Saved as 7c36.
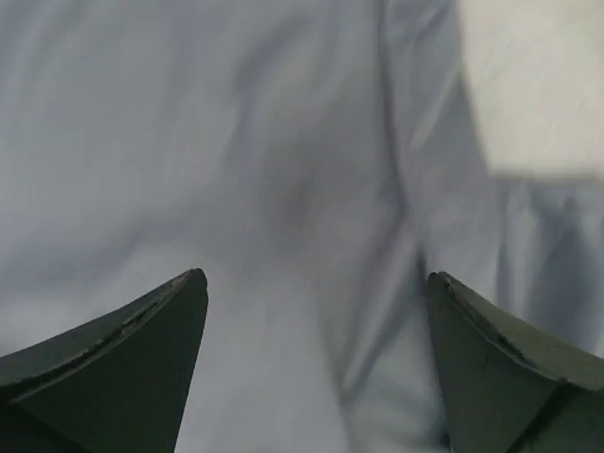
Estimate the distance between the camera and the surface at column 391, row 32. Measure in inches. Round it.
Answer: ~12 inches
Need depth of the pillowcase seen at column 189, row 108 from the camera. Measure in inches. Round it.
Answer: ~12 inches
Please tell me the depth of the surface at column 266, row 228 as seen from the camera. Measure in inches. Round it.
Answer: ~12 inches
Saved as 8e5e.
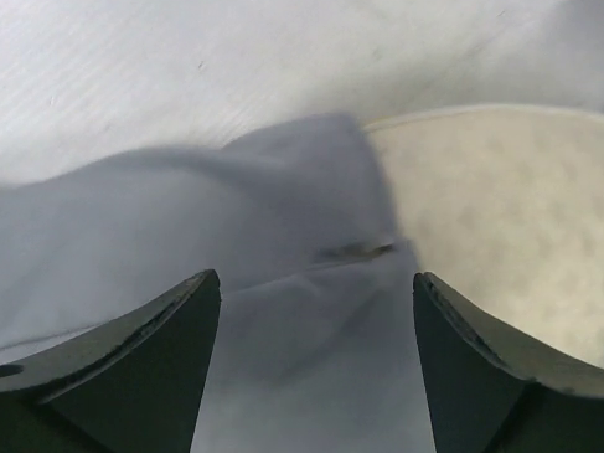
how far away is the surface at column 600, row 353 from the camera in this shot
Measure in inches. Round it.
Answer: ~7 inches
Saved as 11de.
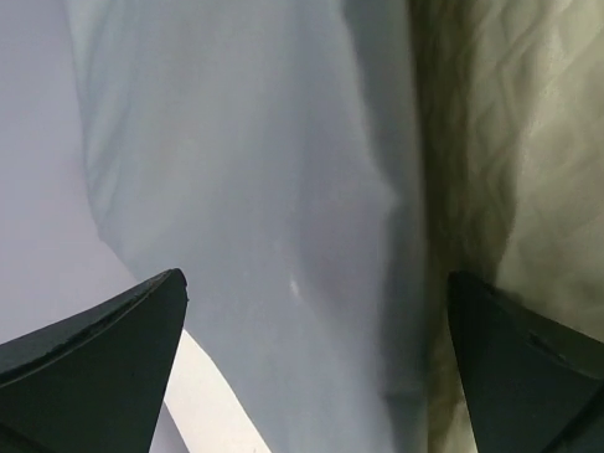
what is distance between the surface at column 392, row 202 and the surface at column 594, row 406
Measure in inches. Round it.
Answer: ~3 inches
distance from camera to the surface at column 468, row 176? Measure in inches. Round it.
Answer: ~5 inches
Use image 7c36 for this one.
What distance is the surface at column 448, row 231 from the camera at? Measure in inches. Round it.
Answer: ~12 inches
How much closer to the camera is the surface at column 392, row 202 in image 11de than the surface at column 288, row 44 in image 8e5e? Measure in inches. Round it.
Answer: 4 inches
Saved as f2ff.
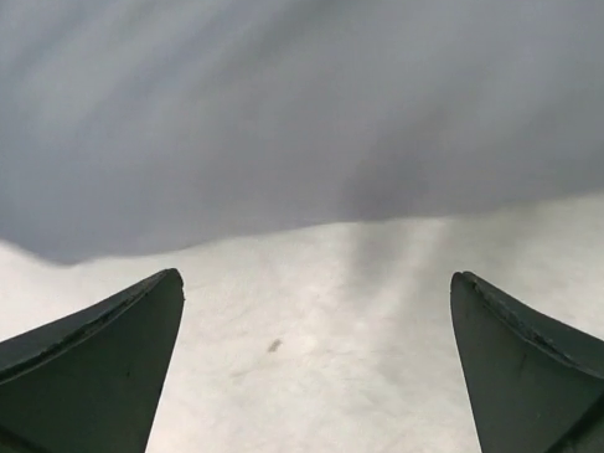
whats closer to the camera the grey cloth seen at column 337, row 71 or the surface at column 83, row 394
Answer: the surface at column 83, row 394
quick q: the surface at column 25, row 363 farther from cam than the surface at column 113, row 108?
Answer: no
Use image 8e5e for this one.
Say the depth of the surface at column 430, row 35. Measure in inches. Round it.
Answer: ~9 inches
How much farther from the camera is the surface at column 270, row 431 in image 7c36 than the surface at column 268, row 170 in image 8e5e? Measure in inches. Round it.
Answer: 3 inches
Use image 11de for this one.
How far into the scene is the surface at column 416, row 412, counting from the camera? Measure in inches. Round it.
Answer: ~6 inches
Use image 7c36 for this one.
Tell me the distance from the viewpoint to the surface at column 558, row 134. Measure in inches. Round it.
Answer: ~12 inches
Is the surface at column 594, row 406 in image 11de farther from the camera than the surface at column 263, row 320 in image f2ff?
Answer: no
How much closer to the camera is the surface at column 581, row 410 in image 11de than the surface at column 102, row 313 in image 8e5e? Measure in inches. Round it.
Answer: 6 inches
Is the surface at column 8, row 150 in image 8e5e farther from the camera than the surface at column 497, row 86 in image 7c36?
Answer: no
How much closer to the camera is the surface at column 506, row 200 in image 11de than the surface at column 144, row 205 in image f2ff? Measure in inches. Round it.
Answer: 10 inches
